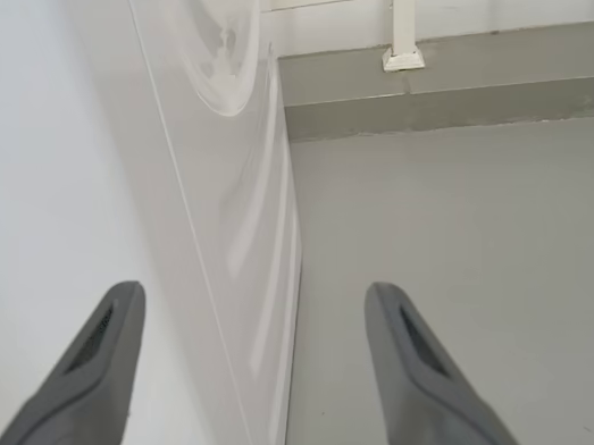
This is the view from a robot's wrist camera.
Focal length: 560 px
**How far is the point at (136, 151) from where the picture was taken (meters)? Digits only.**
0.214

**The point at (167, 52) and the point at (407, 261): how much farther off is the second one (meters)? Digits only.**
0.525

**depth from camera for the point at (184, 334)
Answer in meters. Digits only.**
0.257

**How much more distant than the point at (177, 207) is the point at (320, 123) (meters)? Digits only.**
0.826

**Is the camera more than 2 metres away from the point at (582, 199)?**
no

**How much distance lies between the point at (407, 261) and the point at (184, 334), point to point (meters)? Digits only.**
0.560

